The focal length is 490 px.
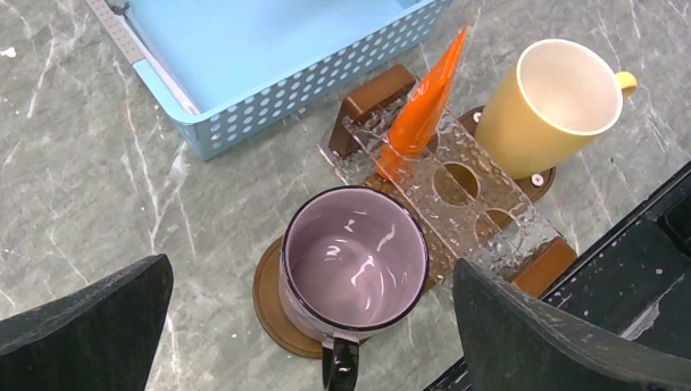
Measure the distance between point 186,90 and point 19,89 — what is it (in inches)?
5.45

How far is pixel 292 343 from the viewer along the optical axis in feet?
1.13

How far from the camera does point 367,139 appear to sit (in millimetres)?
358

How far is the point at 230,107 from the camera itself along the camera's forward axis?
0.35 meters

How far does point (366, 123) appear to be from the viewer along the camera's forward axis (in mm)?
363

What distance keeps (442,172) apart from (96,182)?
274 mm

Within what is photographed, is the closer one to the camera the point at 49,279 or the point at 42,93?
the point at 49,279

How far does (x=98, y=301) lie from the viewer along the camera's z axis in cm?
10.1

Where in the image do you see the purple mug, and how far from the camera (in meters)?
[357,265], 0.367 meters

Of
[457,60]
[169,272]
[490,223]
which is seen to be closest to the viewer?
[169,272]

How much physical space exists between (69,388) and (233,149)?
0.35 m

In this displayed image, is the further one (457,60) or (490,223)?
(490,223)

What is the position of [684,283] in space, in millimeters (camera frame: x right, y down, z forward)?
(314, 82, 458)

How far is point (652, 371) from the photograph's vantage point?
0.07 metres

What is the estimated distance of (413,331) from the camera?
0.39 meters

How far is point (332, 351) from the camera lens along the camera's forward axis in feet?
0.92

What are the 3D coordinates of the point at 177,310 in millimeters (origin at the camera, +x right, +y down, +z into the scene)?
(-127, 87, 364)

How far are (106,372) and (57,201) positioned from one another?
0.33 meters
